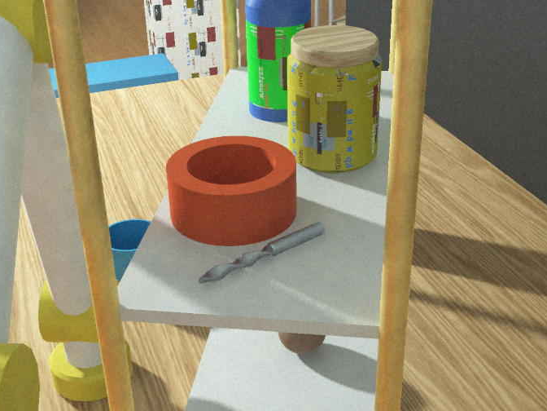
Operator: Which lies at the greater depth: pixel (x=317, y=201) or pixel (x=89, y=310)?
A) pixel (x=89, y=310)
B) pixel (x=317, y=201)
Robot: A
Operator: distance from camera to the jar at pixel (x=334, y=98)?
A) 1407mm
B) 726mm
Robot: B
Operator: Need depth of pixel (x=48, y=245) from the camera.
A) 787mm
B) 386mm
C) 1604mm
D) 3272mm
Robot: A
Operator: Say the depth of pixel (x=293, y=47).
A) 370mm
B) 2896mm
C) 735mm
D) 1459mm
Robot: C
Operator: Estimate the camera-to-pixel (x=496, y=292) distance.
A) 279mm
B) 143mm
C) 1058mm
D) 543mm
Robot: C
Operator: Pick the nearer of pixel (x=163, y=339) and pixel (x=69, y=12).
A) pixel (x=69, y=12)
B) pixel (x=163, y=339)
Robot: A
